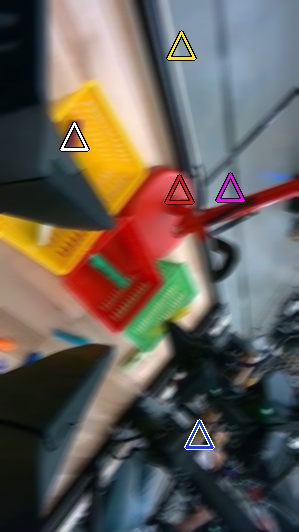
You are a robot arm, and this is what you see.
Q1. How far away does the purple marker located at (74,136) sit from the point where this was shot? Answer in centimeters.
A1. 27.9

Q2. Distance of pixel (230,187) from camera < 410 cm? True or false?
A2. true

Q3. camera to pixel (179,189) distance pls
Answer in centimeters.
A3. 41.4

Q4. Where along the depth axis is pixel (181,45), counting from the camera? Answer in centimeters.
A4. 136.3

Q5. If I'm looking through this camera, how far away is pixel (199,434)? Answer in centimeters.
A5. 150.5

